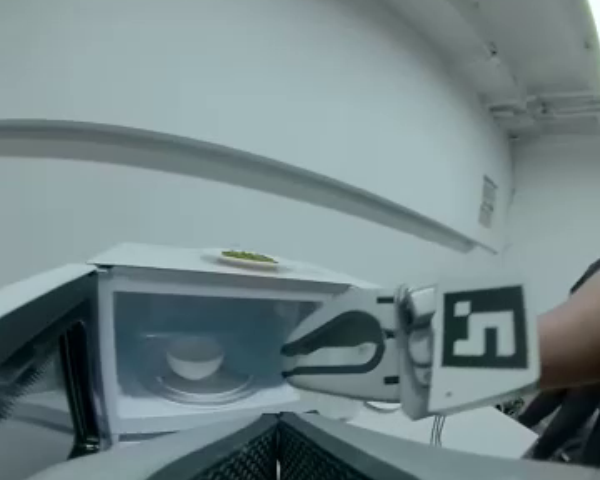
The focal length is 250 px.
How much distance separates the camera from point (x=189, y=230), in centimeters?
131

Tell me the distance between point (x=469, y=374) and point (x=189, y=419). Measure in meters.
0.35

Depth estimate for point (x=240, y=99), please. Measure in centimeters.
128

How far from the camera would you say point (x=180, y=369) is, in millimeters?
355

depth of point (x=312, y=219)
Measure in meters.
1.65

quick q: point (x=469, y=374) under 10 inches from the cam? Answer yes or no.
yes

